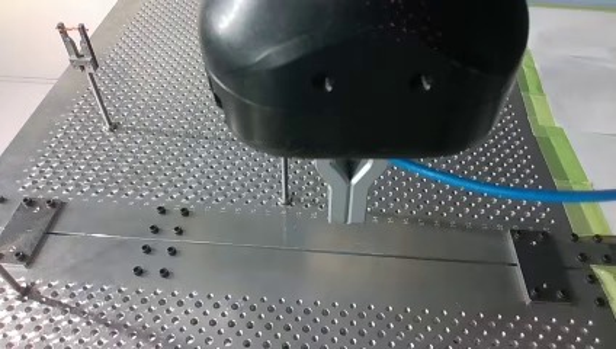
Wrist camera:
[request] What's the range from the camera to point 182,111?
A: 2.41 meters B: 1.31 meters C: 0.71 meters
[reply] C
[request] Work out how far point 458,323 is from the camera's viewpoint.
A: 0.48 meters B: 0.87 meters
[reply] A
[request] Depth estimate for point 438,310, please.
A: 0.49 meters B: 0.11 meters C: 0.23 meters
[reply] A
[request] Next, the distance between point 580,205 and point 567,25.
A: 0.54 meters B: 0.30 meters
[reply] A
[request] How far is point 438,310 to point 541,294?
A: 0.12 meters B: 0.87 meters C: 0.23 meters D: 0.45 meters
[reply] A
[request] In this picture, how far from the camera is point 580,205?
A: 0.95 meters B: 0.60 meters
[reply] B
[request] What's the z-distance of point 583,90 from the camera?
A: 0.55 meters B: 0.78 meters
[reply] B
